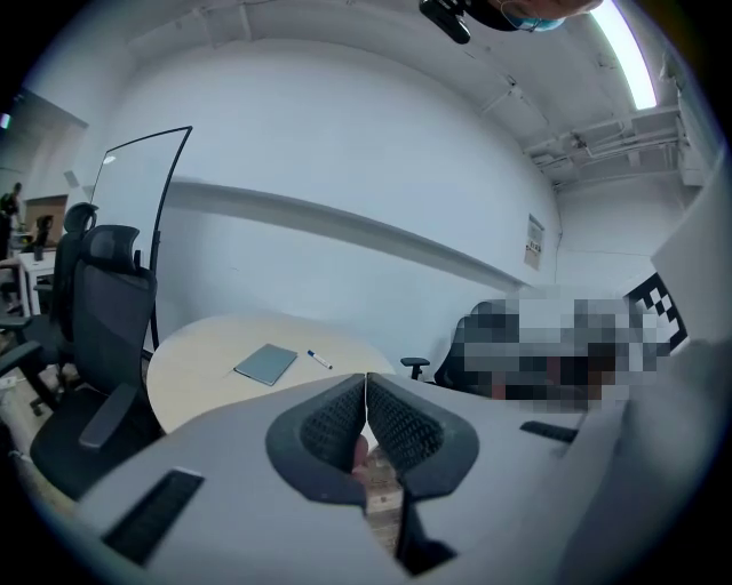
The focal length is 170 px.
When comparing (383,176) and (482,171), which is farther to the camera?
(482,171)

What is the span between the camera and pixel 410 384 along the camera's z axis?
0.299 ft

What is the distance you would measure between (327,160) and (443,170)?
845mm

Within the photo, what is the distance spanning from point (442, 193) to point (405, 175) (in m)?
0.310

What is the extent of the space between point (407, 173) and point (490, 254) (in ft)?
3.191

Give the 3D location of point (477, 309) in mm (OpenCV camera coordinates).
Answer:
(852, 142, 1201)

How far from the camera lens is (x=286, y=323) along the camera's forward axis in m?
1.009

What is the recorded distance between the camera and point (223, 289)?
3.391 ft

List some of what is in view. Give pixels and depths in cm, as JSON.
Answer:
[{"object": "notebook", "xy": [265, 365], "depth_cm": 57.3}, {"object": "marker", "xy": [318, 362], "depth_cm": 70.6}]

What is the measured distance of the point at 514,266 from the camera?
142.2 centimetres

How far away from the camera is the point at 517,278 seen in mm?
1461

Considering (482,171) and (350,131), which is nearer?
(350,131)

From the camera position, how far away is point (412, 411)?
0.064 meters

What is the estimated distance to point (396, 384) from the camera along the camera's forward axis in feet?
0.301

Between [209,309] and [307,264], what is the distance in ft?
2.733

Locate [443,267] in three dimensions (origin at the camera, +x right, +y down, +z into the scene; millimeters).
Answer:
(644, -194, 1391)

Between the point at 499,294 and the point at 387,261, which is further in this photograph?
the point at 499,294

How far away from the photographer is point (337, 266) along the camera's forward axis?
1196mm
